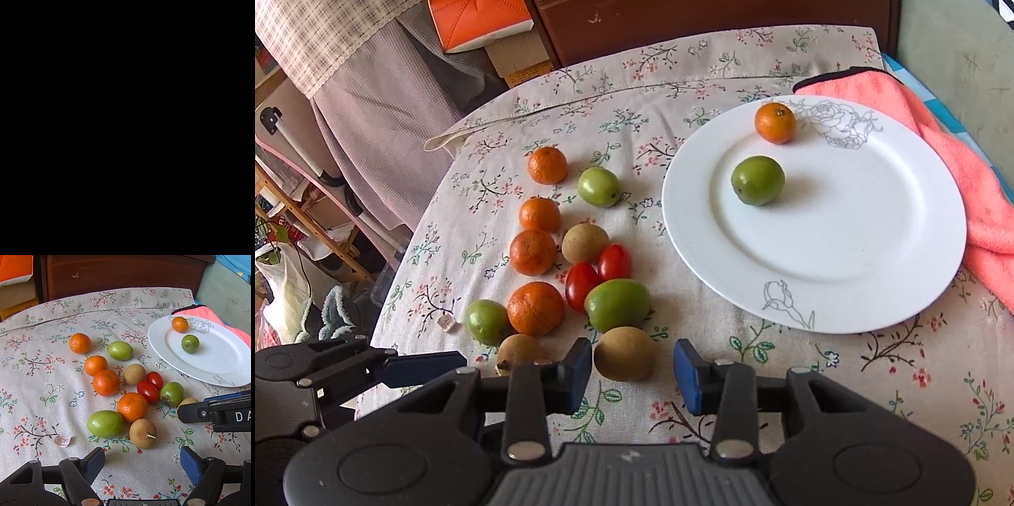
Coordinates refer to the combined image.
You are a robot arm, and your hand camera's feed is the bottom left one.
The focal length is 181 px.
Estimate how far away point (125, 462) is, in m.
0.167
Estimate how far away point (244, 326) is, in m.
0.405
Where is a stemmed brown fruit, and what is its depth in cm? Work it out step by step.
Position in the image: (143, 434)
Endpoints: (139, 448), (146, 418)
Span in the image = √((146 - 139)² + (448 - 418)²) = 31 px
Physical span ≈ 2.8 cm
Distance from the camera = focal length × physical span / span in the image = 181 × 2.8 / 31 = 16.3 cm
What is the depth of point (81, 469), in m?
0.099
